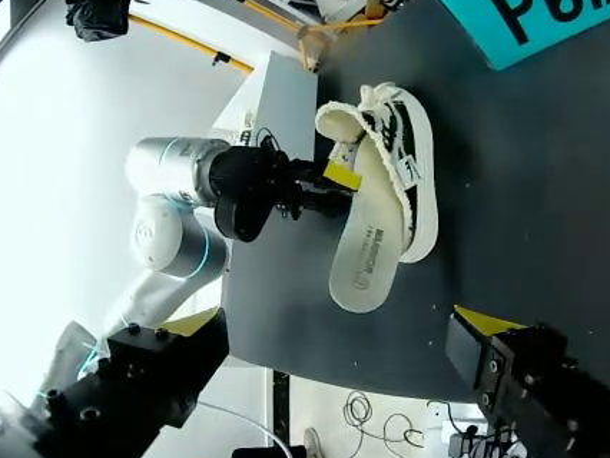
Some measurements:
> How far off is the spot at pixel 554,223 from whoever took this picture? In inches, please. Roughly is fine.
approximately 8 in
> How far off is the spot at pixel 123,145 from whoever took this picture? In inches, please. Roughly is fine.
approximately 58 in
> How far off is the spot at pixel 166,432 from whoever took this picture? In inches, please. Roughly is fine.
approximately 50 in
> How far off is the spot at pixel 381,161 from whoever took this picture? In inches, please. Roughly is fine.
approximately 13 in
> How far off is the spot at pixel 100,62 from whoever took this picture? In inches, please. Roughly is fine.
approximately 55 in
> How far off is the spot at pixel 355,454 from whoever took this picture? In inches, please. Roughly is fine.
approximately 47 in
